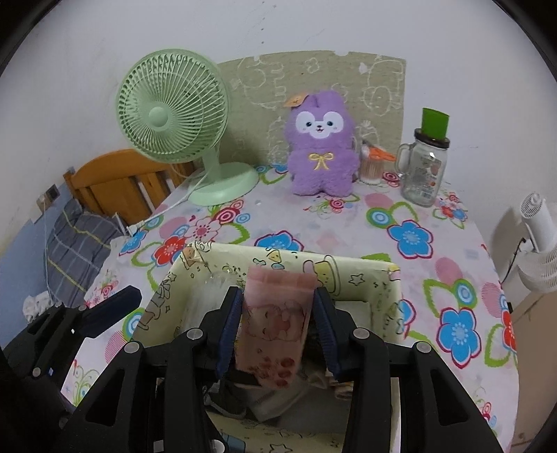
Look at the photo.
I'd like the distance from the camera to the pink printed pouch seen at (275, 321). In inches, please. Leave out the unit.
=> 4.4
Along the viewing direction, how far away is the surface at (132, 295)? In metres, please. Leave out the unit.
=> 0.125
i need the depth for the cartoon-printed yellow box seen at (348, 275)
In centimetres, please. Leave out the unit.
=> 16.7
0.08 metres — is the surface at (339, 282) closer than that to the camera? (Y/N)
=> N
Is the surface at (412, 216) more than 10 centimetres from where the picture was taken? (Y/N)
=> Y
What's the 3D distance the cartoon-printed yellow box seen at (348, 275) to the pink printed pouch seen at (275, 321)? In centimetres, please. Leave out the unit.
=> 8.3
